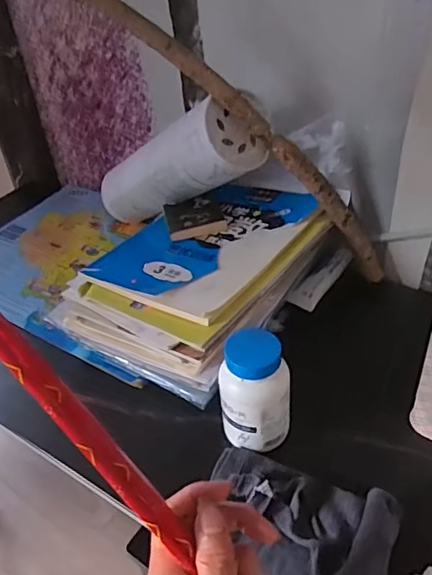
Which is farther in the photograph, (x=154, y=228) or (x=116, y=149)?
(x=116, y=149)

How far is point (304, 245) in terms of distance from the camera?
0.583 meters

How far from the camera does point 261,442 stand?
0.462 metres

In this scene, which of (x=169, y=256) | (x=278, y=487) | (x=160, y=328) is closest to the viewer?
(x=278, y=487)

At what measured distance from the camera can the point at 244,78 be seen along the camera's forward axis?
0.649 meters

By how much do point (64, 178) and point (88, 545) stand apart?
0.642 m

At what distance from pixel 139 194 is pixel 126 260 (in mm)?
138

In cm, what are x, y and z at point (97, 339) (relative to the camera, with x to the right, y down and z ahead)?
(-12.8, 5.6, 55.0)

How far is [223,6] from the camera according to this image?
0.610 metres

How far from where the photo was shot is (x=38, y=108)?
87.3 centimetres

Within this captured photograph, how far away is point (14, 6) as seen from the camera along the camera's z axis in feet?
2.520

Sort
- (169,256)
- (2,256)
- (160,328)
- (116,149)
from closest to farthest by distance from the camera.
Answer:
(160,328)
(169,256)
(2,256)
(116,149)

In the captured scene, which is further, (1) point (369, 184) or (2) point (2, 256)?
(2) point (2, 256)

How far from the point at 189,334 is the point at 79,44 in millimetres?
506

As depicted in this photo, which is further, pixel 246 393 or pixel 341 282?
pixel 341 282

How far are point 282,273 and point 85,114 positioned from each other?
1.552 feet

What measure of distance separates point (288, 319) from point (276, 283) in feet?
0.234

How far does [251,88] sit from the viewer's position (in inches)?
25.76

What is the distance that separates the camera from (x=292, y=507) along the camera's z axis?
1.385 ft

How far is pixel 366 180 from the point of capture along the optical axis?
0.625 meters

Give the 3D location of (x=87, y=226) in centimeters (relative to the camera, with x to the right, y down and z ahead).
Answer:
(-20.1, -9.5, 80.6)

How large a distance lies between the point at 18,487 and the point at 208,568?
0.830 m

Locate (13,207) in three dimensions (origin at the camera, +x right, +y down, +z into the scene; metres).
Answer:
(-0.376, -0.149, 0.947)
